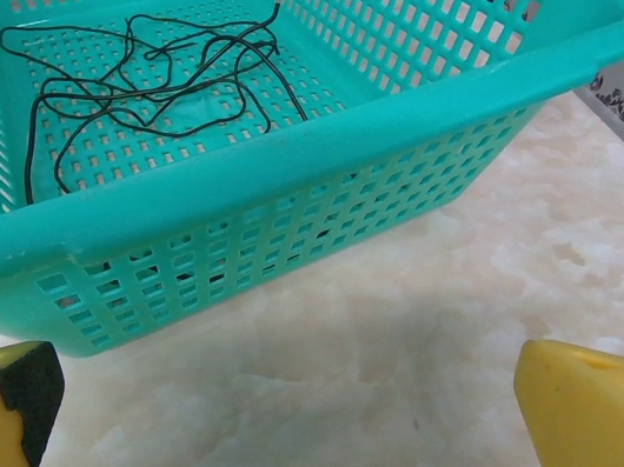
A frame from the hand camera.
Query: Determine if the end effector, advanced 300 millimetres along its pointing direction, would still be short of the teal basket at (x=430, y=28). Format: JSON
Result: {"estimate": false}
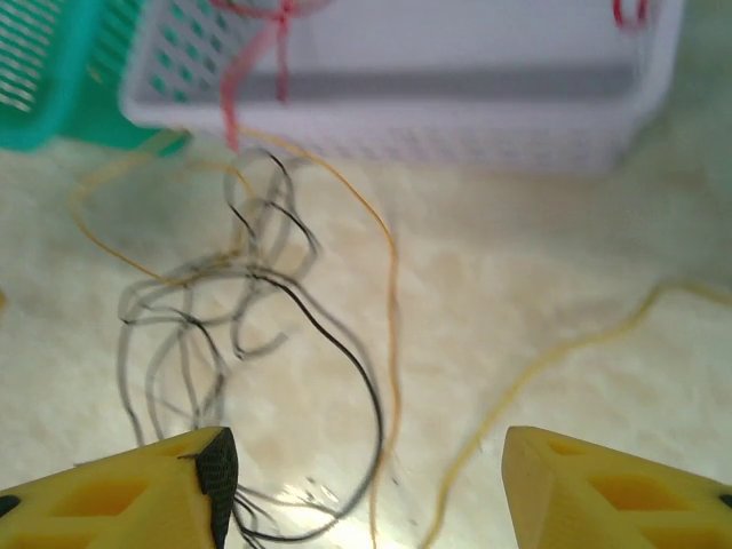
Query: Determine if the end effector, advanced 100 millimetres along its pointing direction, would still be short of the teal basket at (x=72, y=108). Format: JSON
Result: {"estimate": true}
